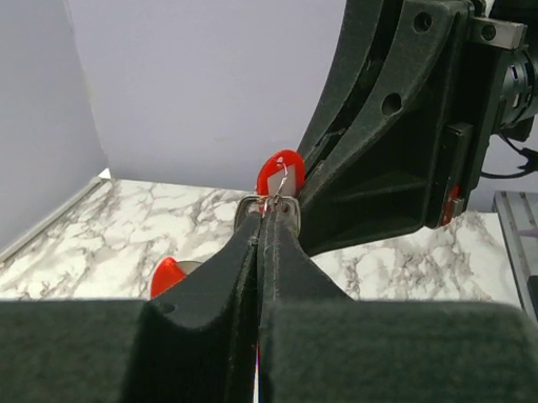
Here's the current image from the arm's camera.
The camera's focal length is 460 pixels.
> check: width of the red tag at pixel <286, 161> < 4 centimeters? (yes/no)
yes
